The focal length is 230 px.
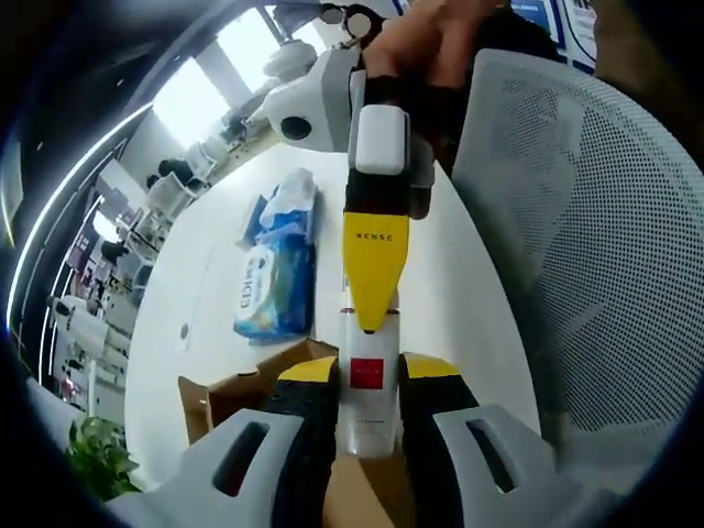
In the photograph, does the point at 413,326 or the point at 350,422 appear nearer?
the point at 350,422

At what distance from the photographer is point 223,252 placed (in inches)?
19.05

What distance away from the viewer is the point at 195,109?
3.285 meters

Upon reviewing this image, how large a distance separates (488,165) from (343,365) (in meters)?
0.267

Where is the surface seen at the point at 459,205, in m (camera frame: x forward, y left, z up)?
(0.301, -0.136, 0.071)

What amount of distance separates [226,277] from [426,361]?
45.3 cm

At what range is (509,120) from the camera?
17.5 cm

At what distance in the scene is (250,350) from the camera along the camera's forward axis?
30.1cm

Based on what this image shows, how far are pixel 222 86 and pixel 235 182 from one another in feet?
15.339

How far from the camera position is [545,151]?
0.463ft

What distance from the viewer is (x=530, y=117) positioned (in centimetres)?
14.3

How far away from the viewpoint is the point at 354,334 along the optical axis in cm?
9.9

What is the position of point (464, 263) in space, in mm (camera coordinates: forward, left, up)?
(253, -119, -9)

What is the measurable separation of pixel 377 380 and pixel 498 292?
0.187 metres

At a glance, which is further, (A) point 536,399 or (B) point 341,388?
(A) point 536,399

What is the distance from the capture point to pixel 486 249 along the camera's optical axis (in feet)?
0.873

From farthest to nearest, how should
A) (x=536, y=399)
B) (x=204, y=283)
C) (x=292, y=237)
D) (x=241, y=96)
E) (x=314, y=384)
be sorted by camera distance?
(x=241, y=96), (x=204, y=283), (x=292, y=237), (x=536, y=399), (x=314, y=384)
